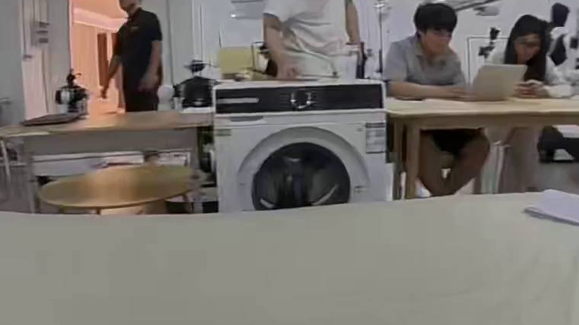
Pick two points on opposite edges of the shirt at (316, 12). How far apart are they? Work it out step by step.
Actual size ~ 37.8 cm
Edges: (265, 4), (345, 17)
Apparent size = sqrt((345 - 265)**2 + (17 - 4)**2) = 81 px
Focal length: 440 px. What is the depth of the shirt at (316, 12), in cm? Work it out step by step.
Depth = focal length * actual size / apparent size = 440 * 37.8 / 81 = 205.3 cm
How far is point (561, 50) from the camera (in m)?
3.388
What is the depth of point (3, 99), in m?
5.511
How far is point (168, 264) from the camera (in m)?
0.722
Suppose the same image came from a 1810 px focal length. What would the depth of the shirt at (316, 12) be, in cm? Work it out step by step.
Depth = focal length * actual size / apparent size = 1810 * 37.8 / 81 = 844.7 cm
